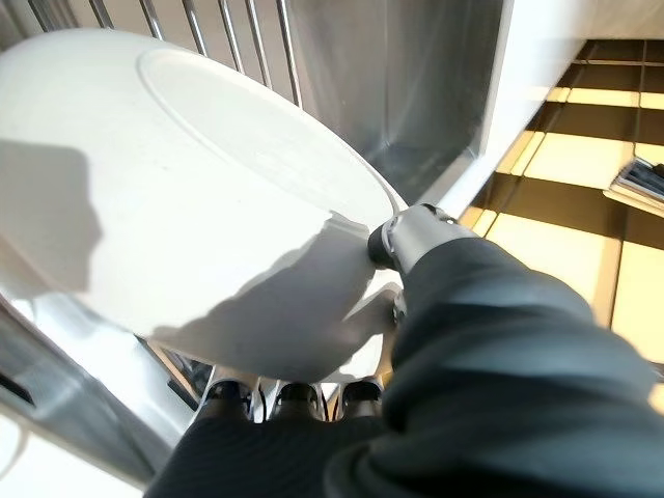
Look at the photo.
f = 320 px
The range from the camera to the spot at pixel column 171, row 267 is 7.7 cm.
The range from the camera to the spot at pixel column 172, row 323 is 7.9 cm.
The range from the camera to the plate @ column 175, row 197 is 7.9 cm.
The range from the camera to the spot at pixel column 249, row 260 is 8.4 cm.
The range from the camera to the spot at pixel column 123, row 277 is 7.5 cm.
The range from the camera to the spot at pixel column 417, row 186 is 62.3 cm.
